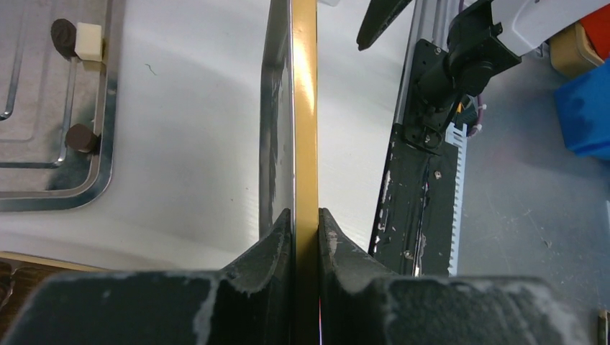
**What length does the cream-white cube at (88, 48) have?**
38 millimetres.

